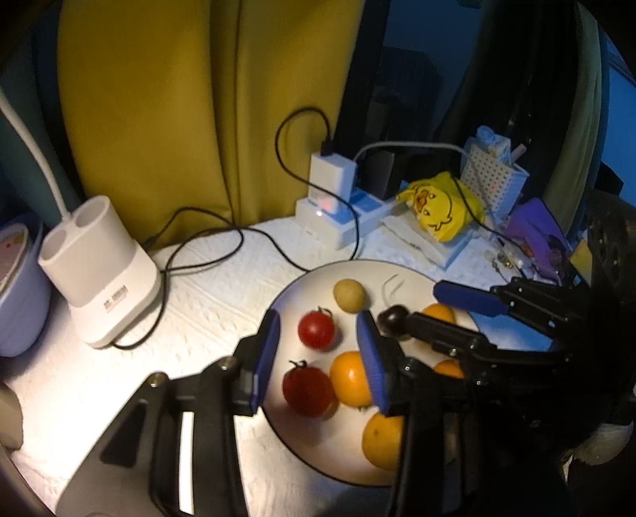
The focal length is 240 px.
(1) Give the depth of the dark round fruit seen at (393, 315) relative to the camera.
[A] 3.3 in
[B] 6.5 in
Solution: [B]
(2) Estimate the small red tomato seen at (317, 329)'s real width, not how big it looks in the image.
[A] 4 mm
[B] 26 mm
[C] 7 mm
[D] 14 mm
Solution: [B]
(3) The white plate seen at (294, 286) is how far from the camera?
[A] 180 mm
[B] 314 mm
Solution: [A]
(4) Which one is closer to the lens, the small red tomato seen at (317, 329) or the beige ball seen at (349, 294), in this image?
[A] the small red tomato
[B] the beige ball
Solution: [A]
